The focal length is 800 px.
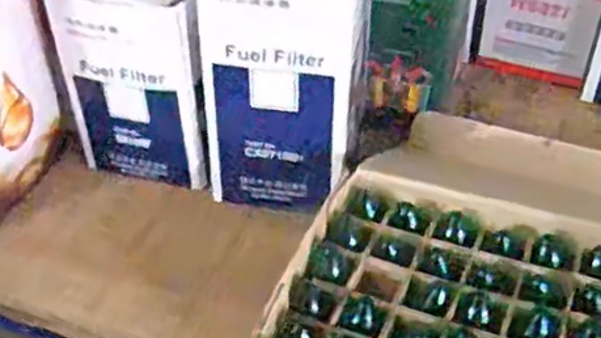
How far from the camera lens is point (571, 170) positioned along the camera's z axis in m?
0.51

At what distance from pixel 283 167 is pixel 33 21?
178 mm

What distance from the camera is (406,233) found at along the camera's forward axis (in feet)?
1.38

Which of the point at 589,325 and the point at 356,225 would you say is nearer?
the point at 589,325

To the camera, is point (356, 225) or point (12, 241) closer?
point (356, 225)

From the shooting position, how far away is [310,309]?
379 millimetres

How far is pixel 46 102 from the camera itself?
1.715 feet

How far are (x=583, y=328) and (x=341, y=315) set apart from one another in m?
0.11

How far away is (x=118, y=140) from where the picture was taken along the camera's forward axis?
51.3 cm

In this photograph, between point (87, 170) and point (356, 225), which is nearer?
point (356, 225)

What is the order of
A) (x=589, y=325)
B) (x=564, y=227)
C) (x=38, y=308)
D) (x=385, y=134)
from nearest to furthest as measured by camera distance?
(x=589, y=325), (x=564, y=227), (x=38, y=308), (x=385, y=134)

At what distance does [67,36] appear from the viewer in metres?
0.47

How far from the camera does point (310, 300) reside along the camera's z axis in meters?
0.38

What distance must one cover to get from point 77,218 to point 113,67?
0.334ft

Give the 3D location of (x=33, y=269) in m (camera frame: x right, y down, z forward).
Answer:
(-0.163, 0.061, 0.482)

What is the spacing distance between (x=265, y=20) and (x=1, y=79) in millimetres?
169

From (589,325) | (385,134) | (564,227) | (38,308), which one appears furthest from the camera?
(385,134)

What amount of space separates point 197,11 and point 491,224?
0.20 metres

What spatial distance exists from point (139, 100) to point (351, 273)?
0.18 m

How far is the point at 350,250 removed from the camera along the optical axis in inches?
16.23

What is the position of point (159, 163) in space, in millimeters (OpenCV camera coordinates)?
(-92, -4, 520)

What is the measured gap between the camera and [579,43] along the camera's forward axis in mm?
593

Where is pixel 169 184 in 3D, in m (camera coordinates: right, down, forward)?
(-0.087, 0.010, 0.531)
